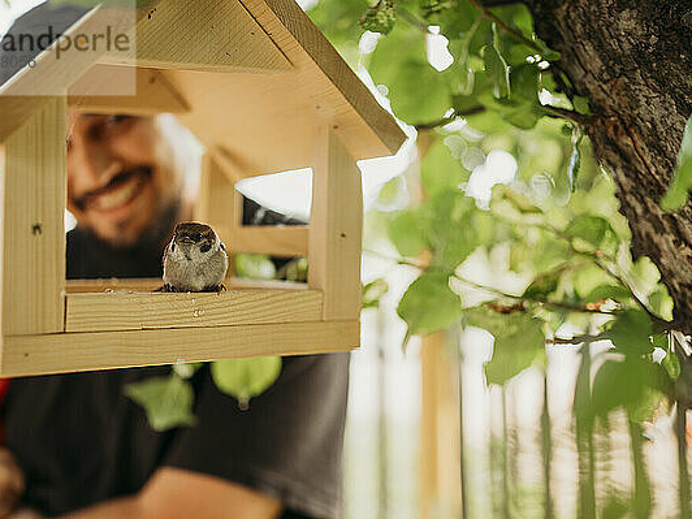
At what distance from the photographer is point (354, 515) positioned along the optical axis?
72.5 inches

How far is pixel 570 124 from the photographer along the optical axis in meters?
0.55

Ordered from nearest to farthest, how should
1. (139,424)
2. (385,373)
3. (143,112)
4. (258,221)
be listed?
1. (143,112)
2. (258,221)
3. (139,424)
4. (385,373)

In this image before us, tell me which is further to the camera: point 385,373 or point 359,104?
point 385,373

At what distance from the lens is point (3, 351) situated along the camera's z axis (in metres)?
0.44

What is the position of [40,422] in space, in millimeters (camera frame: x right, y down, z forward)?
(-576, 307, 1230)

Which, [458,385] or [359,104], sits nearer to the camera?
[359,104]

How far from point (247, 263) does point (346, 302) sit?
0.39 metres

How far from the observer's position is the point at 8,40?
1.97ft

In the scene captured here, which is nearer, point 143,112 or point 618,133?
point 618,133

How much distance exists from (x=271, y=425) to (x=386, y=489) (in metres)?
0.69

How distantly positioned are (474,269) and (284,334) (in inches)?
31.6

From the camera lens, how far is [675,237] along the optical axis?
0.49 m

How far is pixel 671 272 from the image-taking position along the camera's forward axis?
1.66 ft

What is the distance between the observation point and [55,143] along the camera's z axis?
0.47 m

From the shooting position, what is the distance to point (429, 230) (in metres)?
0.63

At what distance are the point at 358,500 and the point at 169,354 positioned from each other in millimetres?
1503

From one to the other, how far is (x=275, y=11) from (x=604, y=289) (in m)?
0.33

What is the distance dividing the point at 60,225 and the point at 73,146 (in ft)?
1.79

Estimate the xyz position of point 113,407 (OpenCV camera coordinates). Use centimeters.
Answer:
(-46, 29, 129)

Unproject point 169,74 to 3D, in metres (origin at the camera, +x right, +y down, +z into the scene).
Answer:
(-0.20, -0.21, 0.73)

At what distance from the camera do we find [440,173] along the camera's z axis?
0.70 metres

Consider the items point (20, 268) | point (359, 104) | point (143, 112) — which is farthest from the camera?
point (143, 112)
